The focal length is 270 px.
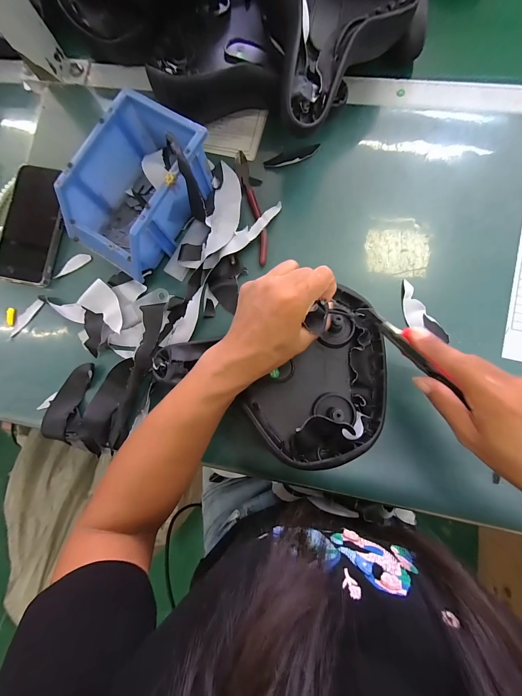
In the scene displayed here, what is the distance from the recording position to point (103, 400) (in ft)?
1.069

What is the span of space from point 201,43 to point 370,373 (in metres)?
0.457

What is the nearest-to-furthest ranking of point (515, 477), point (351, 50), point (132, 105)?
point (515, 477), point (351, 50), point (132, 105)

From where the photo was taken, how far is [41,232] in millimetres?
361

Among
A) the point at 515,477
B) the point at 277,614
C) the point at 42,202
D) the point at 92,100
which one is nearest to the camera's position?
the point at 277,614

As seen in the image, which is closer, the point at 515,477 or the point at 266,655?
the point at 266,655

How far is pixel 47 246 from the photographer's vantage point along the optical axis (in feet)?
1.196

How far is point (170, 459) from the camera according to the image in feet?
0.766

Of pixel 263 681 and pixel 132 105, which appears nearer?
pixel 263 681

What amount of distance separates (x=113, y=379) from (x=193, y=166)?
0.267 metres

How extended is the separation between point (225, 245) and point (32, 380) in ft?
1.043

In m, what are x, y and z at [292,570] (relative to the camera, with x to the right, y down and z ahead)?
(0.020, 0.137, 0.163)

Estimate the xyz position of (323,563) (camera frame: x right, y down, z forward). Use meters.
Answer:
(0.040, 0.139, 0.171)

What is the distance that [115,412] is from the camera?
0.331m

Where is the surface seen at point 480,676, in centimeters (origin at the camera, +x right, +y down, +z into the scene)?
(10.6, 15.7, 12.7)

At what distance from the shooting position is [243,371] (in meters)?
0.225

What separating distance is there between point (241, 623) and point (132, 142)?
1.567 ft

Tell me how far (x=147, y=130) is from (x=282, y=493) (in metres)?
0.518

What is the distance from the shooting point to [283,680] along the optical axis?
120mm

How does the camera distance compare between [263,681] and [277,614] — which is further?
[277,614]

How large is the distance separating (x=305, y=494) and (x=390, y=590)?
0.644ft

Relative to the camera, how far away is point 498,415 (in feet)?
0.621

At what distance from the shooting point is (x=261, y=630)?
13.0 cm
